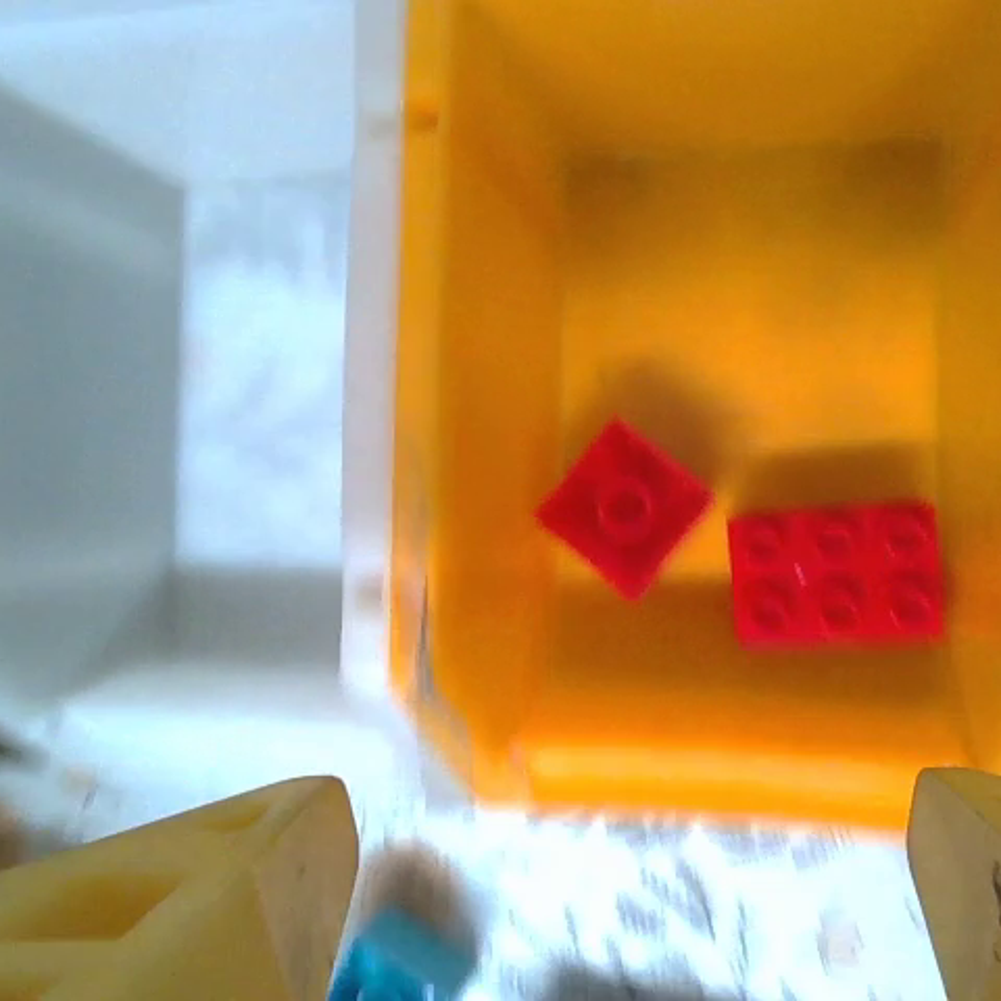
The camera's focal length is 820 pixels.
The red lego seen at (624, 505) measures 3.0 centimeters across.
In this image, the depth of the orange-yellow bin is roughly 21.2 centimeters.
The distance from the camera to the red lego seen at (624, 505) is 19.5 centimeters.
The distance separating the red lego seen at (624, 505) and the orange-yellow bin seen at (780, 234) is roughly 8.3 centimeters.
